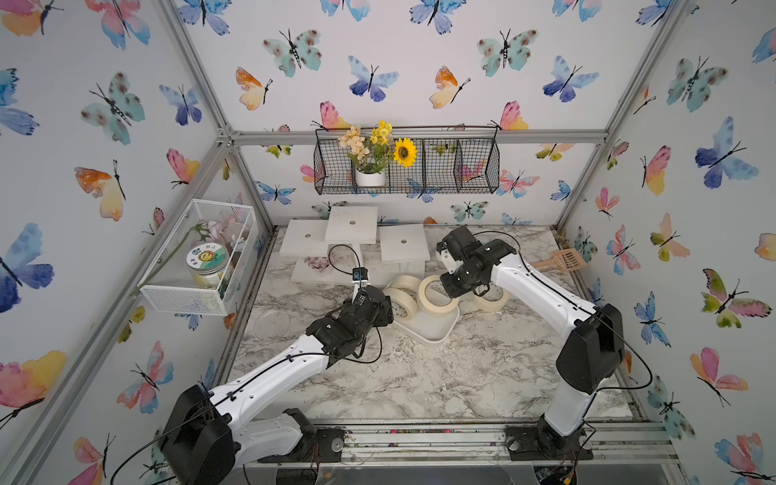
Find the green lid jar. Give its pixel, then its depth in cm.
(206, 262), 65.6 cm
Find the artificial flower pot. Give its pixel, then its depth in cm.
(370, 163), 94.4 cm
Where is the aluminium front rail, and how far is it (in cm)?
(634, 443), 76.6 cm
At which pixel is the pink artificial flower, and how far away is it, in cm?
(319, 262), 98.8 cm
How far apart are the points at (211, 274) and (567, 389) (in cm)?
75.0
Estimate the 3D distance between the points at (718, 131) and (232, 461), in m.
1.075
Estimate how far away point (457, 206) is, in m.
1.210
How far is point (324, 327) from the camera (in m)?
0.577
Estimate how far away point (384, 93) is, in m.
0.880
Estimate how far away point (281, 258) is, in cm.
113.4
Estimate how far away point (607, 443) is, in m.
0.766
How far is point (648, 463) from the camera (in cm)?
73.3
